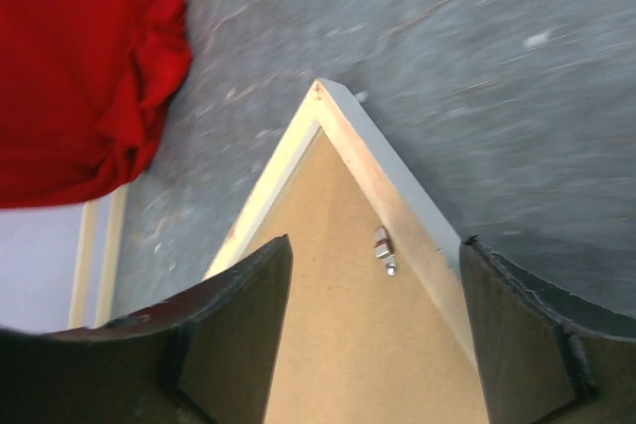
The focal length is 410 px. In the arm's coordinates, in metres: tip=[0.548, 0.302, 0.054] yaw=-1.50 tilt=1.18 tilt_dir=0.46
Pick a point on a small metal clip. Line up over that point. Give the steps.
Small metal clip: at (385, 254)
Spot straight below the gripper: (418, 245)
Gap right in the picture ≈ -0.024 m
Gap up in the picture ≈ -0.003 m
Picture right, in the arm's axes = (cos(yaw), sin(yaw)) = (cos(-1.50), sin(-1.50)) = (0.071, -0.997)
Picture up, in the arm's axes = (-sin(yaw), cos(yaw)) = (0.997, 0.071)
Move = gap right × picture right + gap up × picture up = -0.024 × (0.071, -0.997) + (-0.003) × (0.997, 0.071) = (-0.005, 0.024) m
Target = tip + move = (0.548, 0.302) + (-0.005, 0.024) = (0.543, 0.326) m
Distance to move = √((-0.005)² + 0.024²) = 0.025 m
Lined up before moving (within 0.02 m)? 0.025 ≥ 0.02, so no
